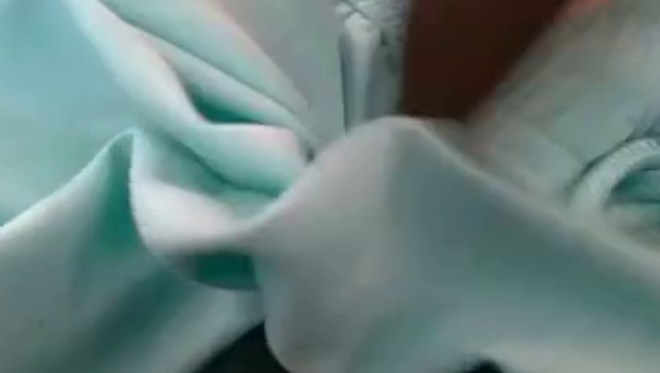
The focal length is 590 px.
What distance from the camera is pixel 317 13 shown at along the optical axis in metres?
0.114

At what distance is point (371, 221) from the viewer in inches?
3.05

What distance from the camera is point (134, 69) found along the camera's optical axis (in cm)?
9.6

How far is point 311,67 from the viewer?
0.112m

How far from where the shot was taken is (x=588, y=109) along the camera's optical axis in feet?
0.366

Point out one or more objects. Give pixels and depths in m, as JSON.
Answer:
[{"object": "turquoise garment", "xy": [319, 361], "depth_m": 0.074}]

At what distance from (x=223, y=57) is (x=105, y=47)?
2.0 cm

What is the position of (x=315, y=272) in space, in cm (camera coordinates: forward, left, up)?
(7.5, 0.2, -1.1)

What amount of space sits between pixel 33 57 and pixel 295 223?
62 mm

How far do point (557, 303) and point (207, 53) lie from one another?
2.76 inches

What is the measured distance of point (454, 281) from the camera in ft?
0.257

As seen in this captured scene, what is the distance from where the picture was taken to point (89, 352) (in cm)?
8.2

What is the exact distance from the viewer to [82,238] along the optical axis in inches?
3.37

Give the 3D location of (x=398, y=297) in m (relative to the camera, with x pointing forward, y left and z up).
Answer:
(0.077, -0.009, -0.015)
